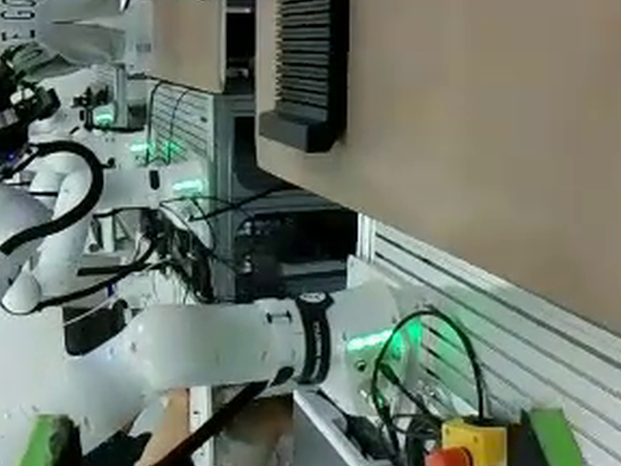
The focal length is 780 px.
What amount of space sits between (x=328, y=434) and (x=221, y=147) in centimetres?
107.2

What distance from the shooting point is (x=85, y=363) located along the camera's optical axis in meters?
0.968

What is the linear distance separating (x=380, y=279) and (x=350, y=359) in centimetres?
14.4

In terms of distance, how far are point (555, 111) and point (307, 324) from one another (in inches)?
22.90

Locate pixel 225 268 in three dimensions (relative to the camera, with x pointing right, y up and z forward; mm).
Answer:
(-240, -101, 2190)

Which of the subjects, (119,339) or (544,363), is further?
(119,339)

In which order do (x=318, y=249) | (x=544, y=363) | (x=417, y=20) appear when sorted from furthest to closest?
(x=318, y=249)
(x=544, y=363)
(x=417, y=20)

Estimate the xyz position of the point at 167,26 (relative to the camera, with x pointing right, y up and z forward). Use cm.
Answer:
(-48.7, 70.3, 255.8)

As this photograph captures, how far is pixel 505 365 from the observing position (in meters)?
0.883

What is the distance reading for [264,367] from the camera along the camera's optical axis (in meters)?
1.037

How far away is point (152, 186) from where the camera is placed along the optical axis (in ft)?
6.980

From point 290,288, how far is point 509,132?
6.316ft

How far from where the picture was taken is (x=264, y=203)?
218.3 centimetres

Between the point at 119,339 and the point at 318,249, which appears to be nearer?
the point at 119,339

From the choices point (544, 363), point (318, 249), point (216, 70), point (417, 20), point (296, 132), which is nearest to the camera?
point (417, 20)

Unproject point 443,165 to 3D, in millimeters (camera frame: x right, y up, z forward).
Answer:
(123, 62, 708)

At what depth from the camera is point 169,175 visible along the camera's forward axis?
7.085 ft

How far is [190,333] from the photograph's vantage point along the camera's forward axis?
0.963 metres

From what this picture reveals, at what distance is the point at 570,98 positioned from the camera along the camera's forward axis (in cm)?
53.3

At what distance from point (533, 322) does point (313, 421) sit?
1.854 feet

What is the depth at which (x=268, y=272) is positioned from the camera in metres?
2.559

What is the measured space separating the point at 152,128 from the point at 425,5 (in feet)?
7.371

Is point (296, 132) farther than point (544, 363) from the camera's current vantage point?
Yes
